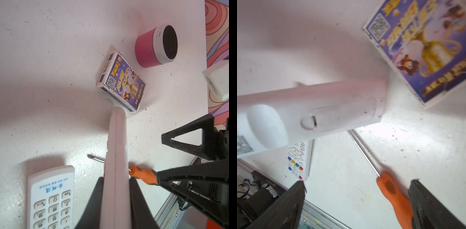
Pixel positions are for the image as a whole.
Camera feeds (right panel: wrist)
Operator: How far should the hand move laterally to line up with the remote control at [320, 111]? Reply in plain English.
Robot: The sideways correction needed to align the end effector with the remote control at [320, 111] is 2.9 cm left.
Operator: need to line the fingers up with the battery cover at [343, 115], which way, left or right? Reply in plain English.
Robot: With the gripper as reference, the battery cover at [343, 115] sits to the left.
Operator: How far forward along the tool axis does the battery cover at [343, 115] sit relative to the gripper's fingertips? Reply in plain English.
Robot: The approach-axis offset between the TCP and the battery cover at [343, 115] is 4.2 cm.
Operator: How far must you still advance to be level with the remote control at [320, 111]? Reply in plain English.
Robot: To be level with the remote control at [320, 111], the gripper must still advance 3.5 cm.
